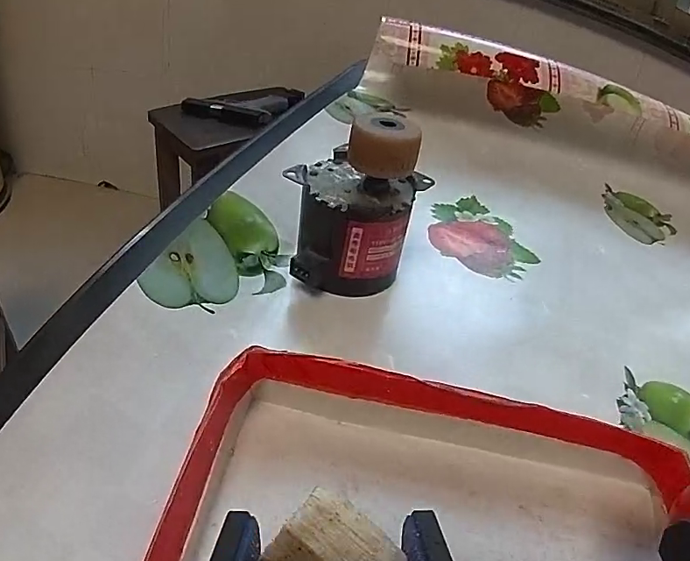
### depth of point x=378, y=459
roughly 20.6 cm

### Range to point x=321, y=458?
roughly 20.3 cm

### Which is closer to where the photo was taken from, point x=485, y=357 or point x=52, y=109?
point x=485, y=357

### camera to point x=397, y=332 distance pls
roughly 27.0 cm

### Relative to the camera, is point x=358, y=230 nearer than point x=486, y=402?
no

